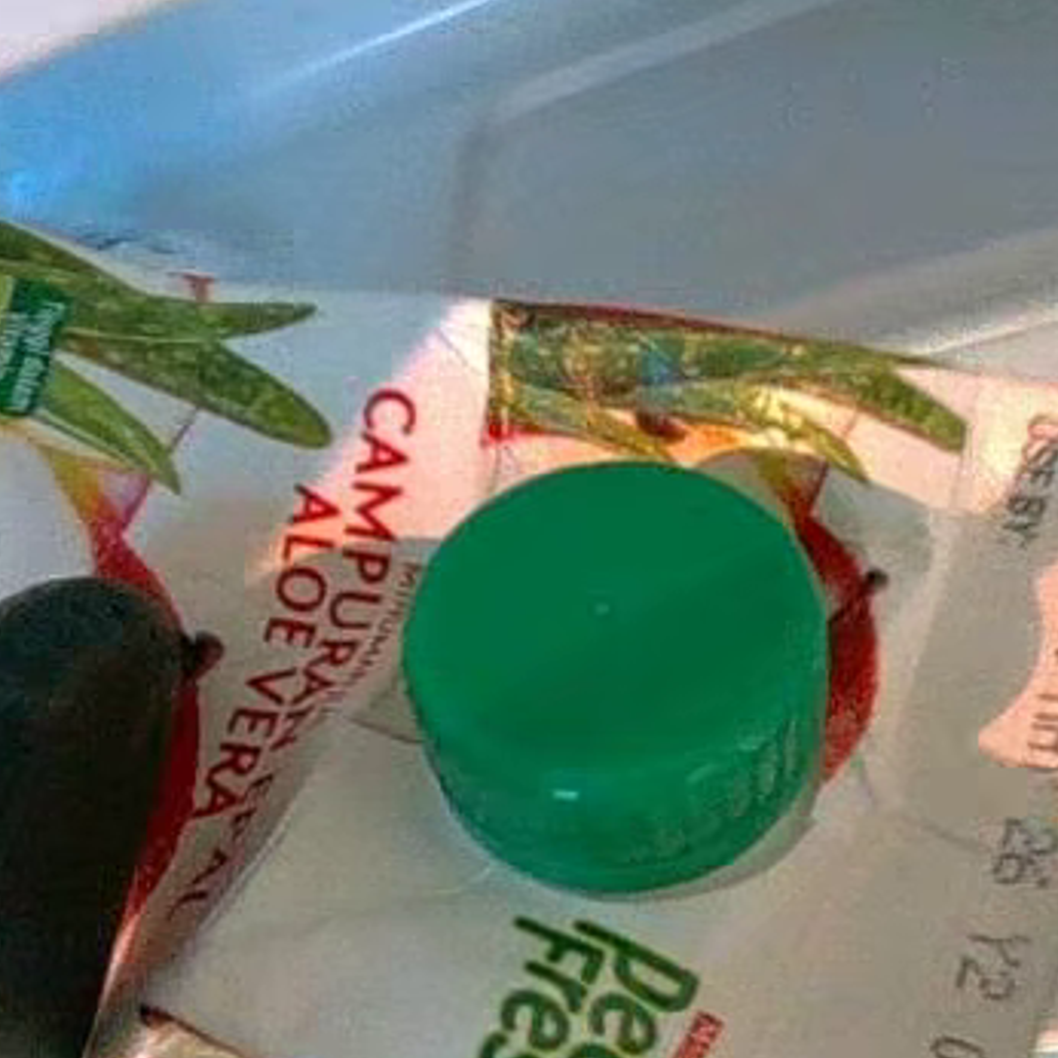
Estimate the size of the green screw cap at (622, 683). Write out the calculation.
Physical span ≈ 2.8 cm
Edge pixels: (579, 468), (662, 884)
Span in pixels = √((662 - 579)² + (884 - 468)²) = 424 px
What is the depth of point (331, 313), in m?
0.12
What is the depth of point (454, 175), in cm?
28.9
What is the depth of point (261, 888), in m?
0.08
